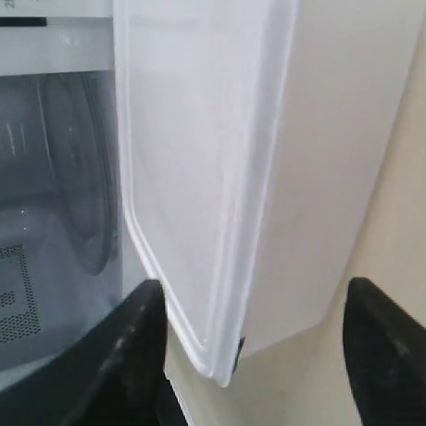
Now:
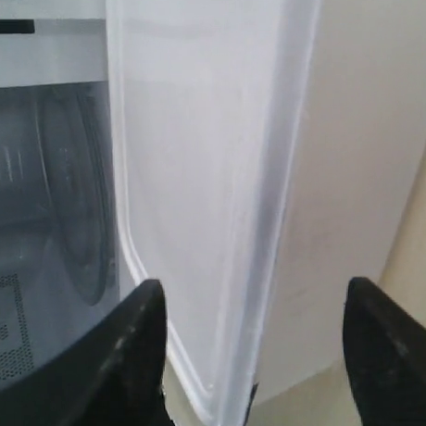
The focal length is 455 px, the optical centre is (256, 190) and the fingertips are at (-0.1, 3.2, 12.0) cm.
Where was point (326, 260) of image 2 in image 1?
[303, 236]
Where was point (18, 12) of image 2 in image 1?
[33, 11]
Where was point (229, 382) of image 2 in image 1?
[220, 336]
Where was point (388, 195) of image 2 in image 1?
[357, 182]
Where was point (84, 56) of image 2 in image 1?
[90, 48]
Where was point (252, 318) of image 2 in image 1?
[240, 283]
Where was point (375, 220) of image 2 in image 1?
[346, 203]
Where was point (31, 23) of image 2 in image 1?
[43, 19]
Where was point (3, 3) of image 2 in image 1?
[20, 3]
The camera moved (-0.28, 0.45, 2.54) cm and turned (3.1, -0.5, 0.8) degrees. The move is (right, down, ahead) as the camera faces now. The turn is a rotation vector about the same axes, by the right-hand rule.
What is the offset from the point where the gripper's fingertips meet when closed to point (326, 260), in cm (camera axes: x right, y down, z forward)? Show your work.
Same point in image 1: (303, 236)
Lens distortion: small
With the camera's turn undone = (303, 236) rotated by (-3.1, 0.5, -0.8) degrees = (308, 260)
Parallax in x = 308 − 326 = -18 px
Pixels from centre = 308 − 256 = 52 px
Depth = (focal length × move right − pixels from centre × move ahead) / parallax = (455 × (-0.28) − 52 × 2.54) / (-18) = (-127.4 − 132.08) / (-18) = -259.48 / (-18) = 14.4 cm
Right of the camera = (x − centre x) × depth / focal length = (326 − 256) × 14.4 / 455 = 2.2 cm
Down from the camera = (y − centre y) × depth / focal length = (260 − 190) × 14.4 / 455 = 2.2 cm
From the fingertips = (right, down, depth) − fingertips = (2.2, 2.2, 14.4) − (-0.1, 3.2, 12.0) = (2.3, -1.0, 2.4) cm
Between the fingers? no
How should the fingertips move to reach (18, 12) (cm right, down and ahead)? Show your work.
Same point in image 1: (33, 11)
Lens distortion: small
With the camera's turn undone = (33, 11) rotated by (-3.1, 0.5, -0.8) degrees = (40, 43)
Parallax in y = 43 − 12 = 31 px
Pixels from centre = 43 − 190 = -147 px
Depth = (focal length × move down − pixels from centre × move ahead) / parallax = (455 × 0.45 − (-147) × 2.54) / 31 = (204.75 − (-373.38)) / 31 = 578.13 / 31 = 18.6 cm
Right of the camera ≈ -9.6 cm
Down from the camera ≈ -7.2 cm
From the fingertips = (right, down, depth) − fingertips = (-9.6, -7.2, 18.6) − (-0.1, 3.2, 12.0) = (-9.5, -10.4, 6.6) cm
Between the fingers? no
